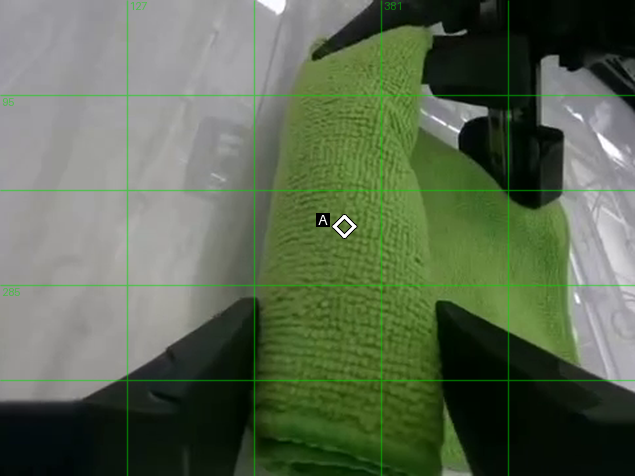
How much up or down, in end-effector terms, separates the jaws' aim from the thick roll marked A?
2 cm up.
